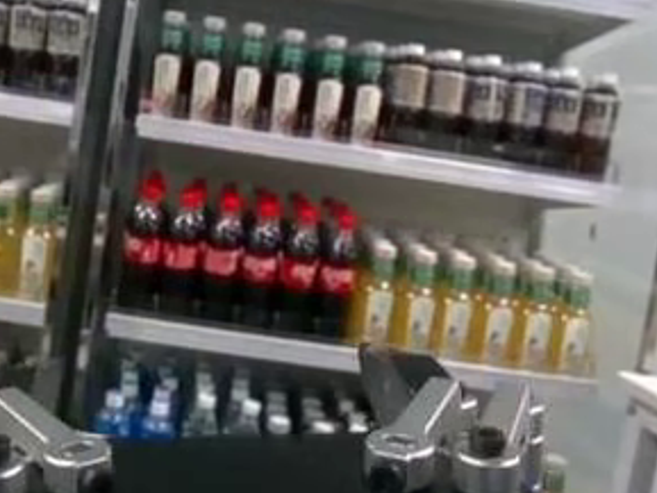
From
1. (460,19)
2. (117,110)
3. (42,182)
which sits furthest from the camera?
(460,19)

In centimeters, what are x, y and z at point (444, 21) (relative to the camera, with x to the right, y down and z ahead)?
(23.8, -47.5, 163.0)

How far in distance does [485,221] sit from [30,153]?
3.339ft

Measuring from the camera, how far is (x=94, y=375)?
1261mm

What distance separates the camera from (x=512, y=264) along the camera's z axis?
1439 millimetres

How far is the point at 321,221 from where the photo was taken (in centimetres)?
140.3

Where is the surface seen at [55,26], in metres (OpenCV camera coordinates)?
(-0.490, -0.397, 1.281)

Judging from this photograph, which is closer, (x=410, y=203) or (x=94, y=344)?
(x=94, y=344)

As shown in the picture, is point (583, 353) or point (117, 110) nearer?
point (117, 110)

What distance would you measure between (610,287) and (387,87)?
533 millimetres

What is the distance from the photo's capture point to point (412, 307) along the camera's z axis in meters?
1.395

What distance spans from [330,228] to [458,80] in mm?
352

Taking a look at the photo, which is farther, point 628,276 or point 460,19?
point 460,19

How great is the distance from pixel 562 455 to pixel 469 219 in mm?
522

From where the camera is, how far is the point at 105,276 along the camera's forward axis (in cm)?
125.2

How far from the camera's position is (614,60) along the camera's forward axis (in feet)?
5.086

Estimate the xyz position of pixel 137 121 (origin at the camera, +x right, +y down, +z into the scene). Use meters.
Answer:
(-0.329, -0.215, 1.259)

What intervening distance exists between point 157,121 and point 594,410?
92.8 centimetres

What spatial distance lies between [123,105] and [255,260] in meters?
0.361

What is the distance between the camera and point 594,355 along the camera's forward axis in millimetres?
1464

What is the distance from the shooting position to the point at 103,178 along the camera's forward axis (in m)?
1.200

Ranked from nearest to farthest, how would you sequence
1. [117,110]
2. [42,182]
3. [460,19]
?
[117,110]
[42,182]
[460,19]

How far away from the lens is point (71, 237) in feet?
3.899
